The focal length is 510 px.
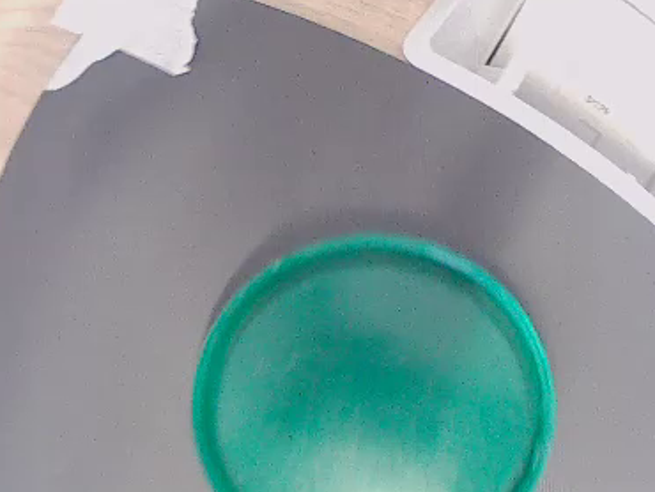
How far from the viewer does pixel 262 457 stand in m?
0.11

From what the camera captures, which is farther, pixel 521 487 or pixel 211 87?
pixel 211 87

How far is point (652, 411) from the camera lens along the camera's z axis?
105 millimetres

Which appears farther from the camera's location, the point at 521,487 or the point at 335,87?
the point at 335,87

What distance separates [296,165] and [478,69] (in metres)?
0.06

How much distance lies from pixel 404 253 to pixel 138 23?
120 mm

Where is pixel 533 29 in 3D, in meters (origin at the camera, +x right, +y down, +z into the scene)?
(0.061, -0.069, 0.128)

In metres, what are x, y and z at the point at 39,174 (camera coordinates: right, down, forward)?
(-0.102, -0.027, 0.134)

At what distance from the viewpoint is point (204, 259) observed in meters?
0.12

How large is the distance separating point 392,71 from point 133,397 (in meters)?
0.11

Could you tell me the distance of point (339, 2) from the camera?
0.13 m

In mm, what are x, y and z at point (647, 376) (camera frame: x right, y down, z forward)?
(85, 35, 106)

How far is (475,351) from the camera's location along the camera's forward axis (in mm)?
110

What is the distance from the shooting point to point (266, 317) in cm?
11.7

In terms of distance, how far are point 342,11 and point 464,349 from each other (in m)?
0.10

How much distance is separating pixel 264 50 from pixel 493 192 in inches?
2.89

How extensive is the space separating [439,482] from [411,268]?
5.3 centimetres

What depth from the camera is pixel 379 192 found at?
120mm

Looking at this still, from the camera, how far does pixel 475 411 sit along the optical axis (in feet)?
0.36

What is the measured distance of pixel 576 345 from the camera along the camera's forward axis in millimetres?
110
